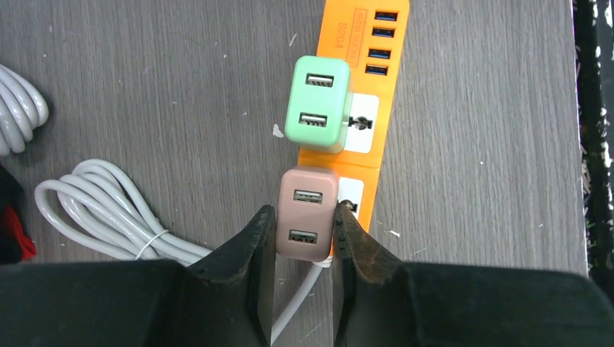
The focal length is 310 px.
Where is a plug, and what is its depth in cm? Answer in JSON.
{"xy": [310, 183], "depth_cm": 13.4}
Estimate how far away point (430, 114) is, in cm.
20.4
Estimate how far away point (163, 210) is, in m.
0.234
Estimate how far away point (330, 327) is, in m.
0.216
